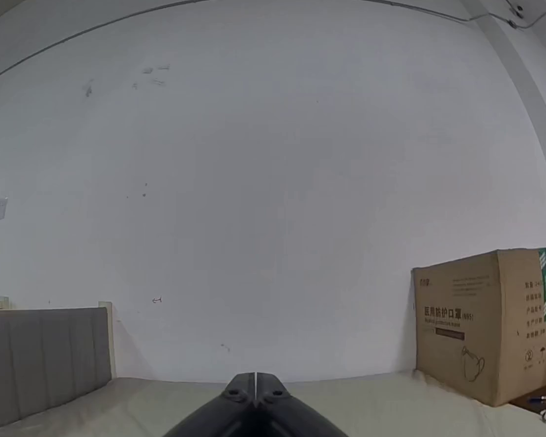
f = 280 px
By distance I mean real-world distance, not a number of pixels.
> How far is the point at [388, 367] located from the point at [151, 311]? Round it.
~1.2 meters
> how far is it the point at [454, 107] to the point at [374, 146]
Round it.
approx 0.8 meters
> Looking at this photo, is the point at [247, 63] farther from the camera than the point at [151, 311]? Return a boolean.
True
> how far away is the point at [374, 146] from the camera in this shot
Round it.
Depth: 1.5 meters.
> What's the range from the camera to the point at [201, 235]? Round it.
1.3 meters, roughly.
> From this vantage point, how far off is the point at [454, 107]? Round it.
About 1.6 meters from the camera.
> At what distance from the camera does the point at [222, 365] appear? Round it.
Approximately 1.1 meters.
